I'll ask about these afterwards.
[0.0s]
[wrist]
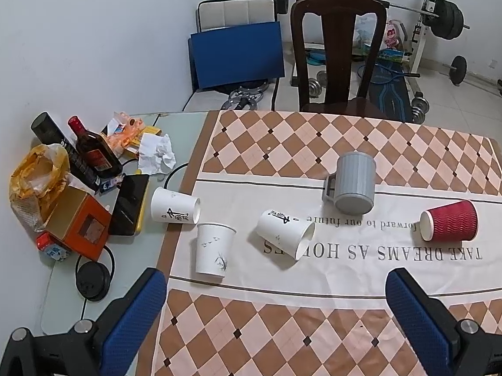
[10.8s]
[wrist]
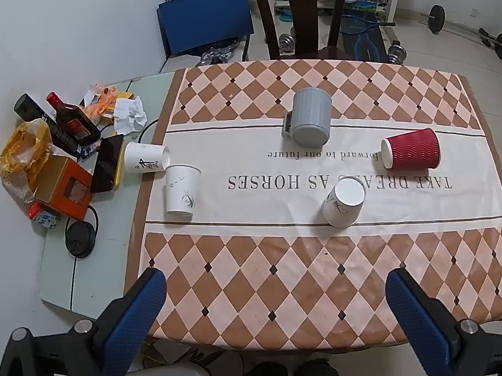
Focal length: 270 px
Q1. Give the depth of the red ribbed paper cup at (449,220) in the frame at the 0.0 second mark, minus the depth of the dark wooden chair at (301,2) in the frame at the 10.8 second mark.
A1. -0.489 metres

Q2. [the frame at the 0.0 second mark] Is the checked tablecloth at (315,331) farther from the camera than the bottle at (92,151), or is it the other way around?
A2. the bottle

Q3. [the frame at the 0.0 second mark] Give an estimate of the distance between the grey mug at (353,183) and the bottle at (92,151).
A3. 0.582 metres

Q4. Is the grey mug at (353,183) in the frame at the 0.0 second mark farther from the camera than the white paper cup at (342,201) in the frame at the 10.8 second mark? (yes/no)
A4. yes

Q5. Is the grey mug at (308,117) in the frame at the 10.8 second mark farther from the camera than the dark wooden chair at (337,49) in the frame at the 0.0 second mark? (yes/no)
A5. no

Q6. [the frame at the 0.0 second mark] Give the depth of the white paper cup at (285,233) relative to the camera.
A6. 0.445 metres

